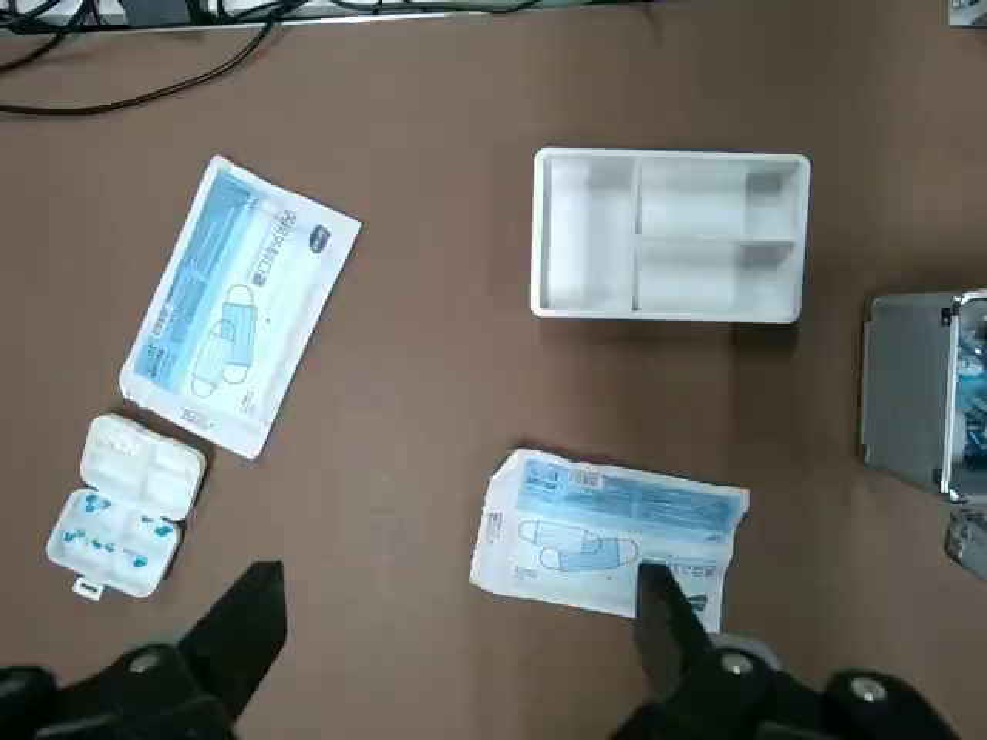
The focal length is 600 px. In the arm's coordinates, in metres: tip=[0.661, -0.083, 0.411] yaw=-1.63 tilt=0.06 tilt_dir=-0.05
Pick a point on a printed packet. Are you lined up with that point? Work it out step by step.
Printed packet: at (616, 531)
Going straight down, the gripper lands at: (495, 401)
Offset right in the image ~ 0.113 m
Offset up in the image ~ -0.122 m
Image right, in the arm's axes = (cos(yaw), sin(yaw)) = (cos(-1.63), sin(-1.63)) = (-0.059, -0.998)
Image up, in the arm's axes = (-sin(yaw), cos(yaw)) = (0.998, -0.059)
Move = offset right * image right + offset up * image up = 0.113 * (-0.059, -0.998) + (-0.122) * (0.998, -0.059) = (-0.128, -0.106) m
Target = tip + move = (0.661, -0.083) + (-0.128, -0.106) = (0.533, -0.189) m
Distance to move = sqrt((-0.128)**2 + (-0.106)**2) = 0.166 m
Lined up (within 0.02 m)? 0.166 >= 0.02, so no
